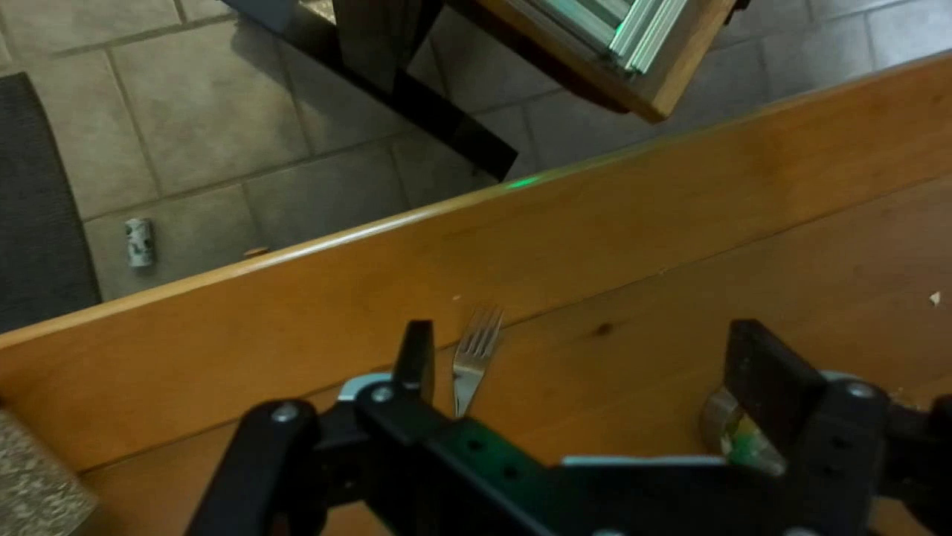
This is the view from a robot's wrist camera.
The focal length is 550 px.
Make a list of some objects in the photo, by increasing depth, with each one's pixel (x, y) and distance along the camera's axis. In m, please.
brown speckled box: [39, 496]; 0.283 m
silver fork: [474, 349]; 0.360 m
dark gray mat: [46, 272]; 1.097 m
small patterned can: [138, 232]; 1.107 m

